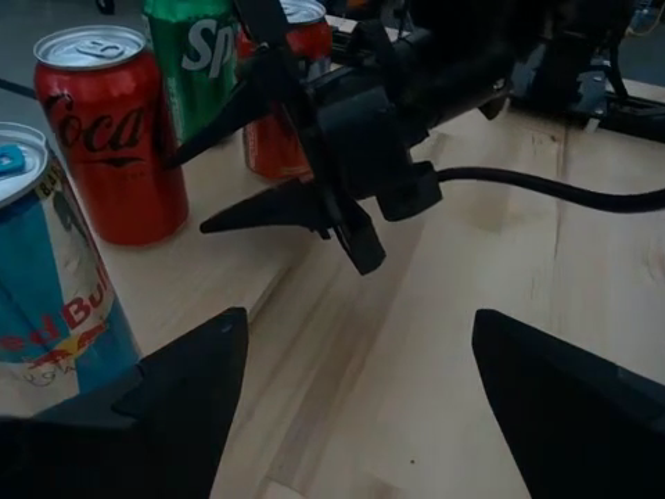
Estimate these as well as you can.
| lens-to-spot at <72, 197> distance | 0.16 meters |
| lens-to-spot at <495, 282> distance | 0.36 meters |
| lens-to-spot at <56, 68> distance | 0.22 meters |
